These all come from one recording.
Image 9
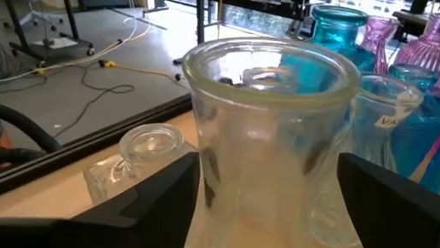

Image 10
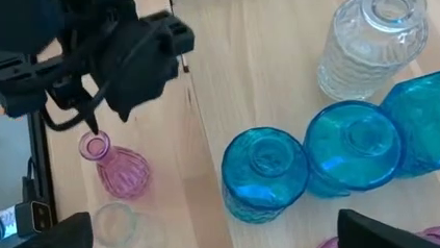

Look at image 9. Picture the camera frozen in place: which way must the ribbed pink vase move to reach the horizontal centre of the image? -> left
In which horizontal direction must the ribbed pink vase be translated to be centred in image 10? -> right
